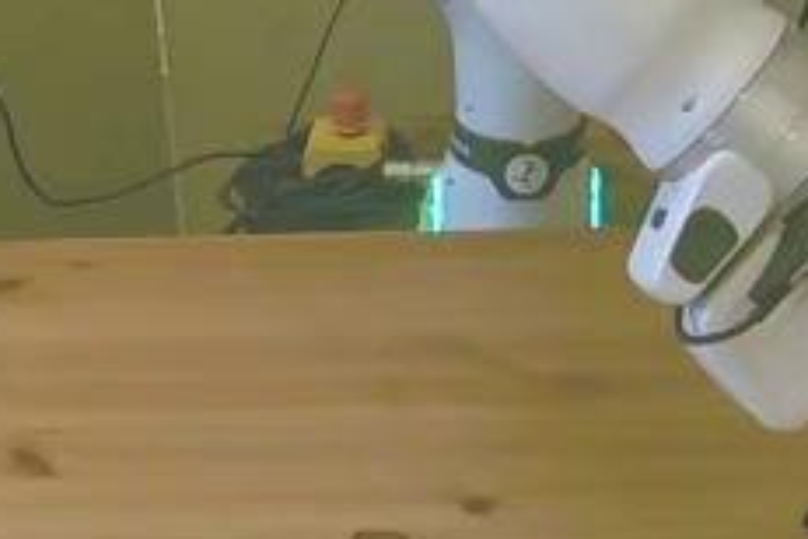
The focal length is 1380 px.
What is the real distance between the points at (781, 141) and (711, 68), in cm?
4.2
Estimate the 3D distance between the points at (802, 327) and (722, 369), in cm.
4.0
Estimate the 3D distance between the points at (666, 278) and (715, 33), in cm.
10.4
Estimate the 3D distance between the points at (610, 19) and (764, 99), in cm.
7.2
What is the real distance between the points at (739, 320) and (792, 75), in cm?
10.8
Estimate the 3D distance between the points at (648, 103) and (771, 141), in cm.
5.3
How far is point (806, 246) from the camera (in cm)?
60.9
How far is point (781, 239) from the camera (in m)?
0.60
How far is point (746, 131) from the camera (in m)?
0.58
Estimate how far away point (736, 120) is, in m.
0.57
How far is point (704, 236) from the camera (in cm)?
59.2
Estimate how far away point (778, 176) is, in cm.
58.0
